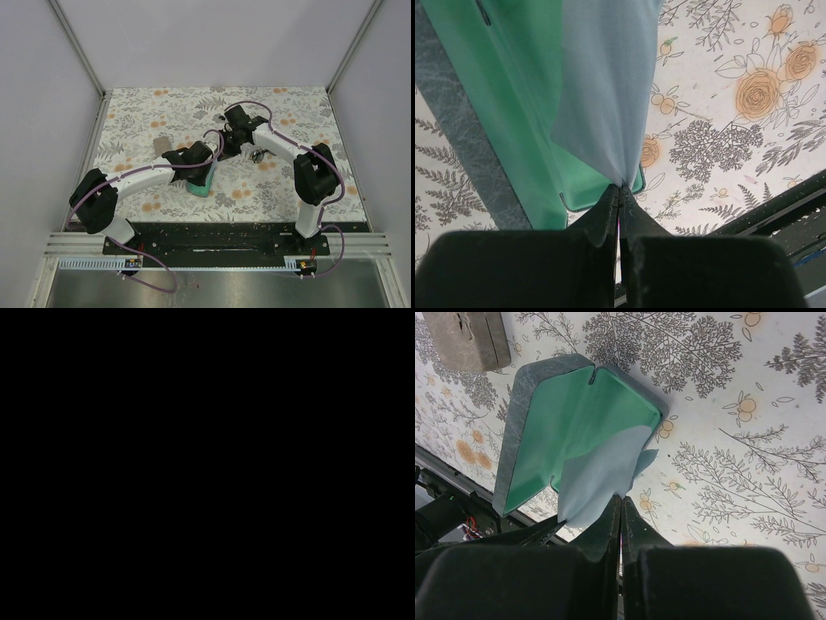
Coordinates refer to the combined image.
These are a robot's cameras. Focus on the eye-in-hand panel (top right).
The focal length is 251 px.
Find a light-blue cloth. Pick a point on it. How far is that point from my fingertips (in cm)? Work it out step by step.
Where the fingertips would meet: at (618, 188), depth ≈ 14.9 cm
Light-blue cloth: at (608, 96), depth ≈ 13.0 cm
Forward = object depth - fingertip depth = 13.0 - 14.9 = -1.9 cm
Right of the fingertips ≈ -0.5 cm
Down from the fingertips ≈ -5.0 cm
Straight-line distance = √(forward² + right² + down²) = √((-1.9)² + (-0.5)² + (-5.0)²) = 5.4 cm
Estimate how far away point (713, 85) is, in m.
0.197
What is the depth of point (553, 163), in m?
0.191
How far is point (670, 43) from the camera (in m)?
0.181
